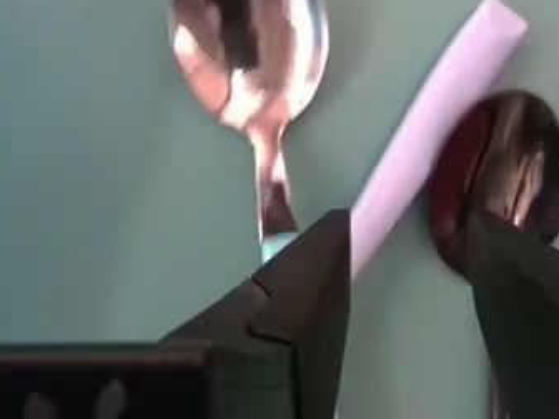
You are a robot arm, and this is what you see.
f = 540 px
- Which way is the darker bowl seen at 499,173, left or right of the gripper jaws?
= right
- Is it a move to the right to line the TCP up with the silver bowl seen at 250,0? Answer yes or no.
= No.
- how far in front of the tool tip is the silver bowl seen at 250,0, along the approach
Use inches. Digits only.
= 1.6
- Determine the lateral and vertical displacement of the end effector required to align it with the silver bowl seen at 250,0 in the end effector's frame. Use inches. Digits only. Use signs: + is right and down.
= (-1.5, -1.6)
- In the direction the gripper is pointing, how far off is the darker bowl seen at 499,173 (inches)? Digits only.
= 1.1
